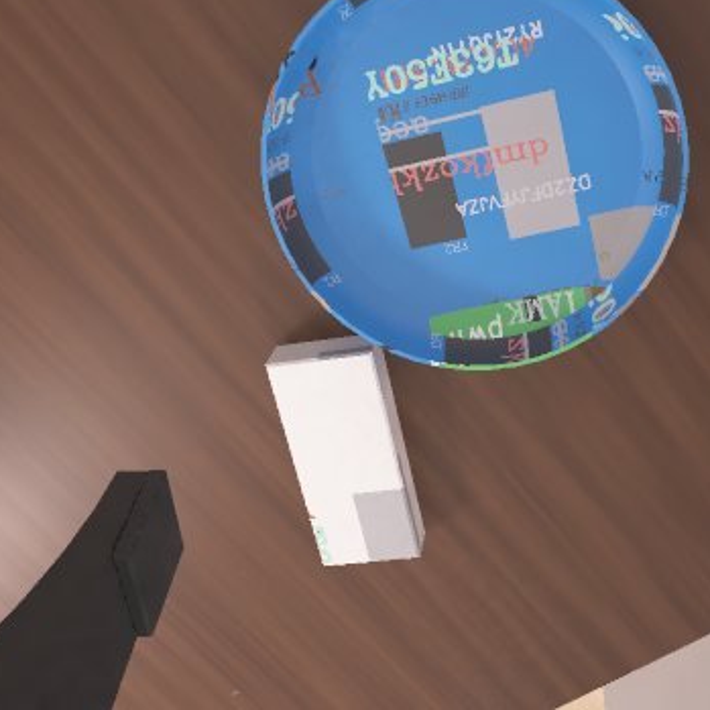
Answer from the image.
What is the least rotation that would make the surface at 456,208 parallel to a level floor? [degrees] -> 0 deg.
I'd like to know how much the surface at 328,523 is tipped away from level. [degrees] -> 0 deg.
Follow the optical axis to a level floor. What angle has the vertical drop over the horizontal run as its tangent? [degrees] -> 63 deg.
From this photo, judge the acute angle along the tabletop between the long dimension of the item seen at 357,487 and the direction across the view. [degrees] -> 77 deg.
